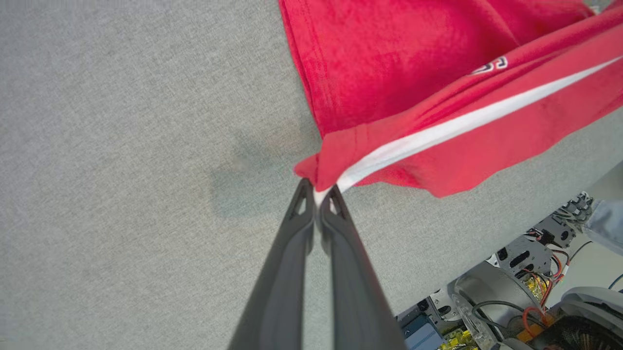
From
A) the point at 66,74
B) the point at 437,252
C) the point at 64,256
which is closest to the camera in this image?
the point at 66,74

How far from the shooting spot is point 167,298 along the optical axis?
22.6cm

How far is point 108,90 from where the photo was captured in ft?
0.605

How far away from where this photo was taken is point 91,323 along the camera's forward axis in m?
0.224

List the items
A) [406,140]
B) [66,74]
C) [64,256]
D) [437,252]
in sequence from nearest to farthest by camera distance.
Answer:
1. [406,140]
2. [66,74]
3. [64,256]
4. [437,252]

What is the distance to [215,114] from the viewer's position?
0.644ft

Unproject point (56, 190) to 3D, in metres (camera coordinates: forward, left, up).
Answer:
(0.193, 0.219, -0.021)

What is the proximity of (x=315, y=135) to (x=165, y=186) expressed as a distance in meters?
0.137

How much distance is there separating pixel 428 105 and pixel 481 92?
3.6cm

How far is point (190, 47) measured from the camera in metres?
0.186

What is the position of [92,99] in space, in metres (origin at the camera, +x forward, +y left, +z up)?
(0.184, 0.176, 0.054)

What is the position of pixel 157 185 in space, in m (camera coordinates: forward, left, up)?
(0.202, 0.132, -0.016)

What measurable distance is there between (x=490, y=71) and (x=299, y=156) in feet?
0.480

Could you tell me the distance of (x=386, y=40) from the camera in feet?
0.665

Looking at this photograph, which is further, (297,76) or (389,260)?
(389,260)

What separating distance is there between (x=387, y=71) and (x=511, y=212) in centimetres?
23.1

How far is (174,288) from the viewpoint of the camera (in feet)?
0.736

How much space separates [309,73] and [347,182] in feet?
0.403

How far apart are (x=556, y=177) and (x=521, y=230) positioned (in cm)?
7.7

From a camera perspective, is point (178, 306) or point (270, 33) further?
point (178, 306)

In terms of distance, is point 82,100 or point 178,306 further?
point 178,306

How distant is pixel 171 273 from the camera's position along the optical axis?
0.721 ft

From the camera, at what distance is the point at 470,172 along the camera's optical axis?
0.734 ft
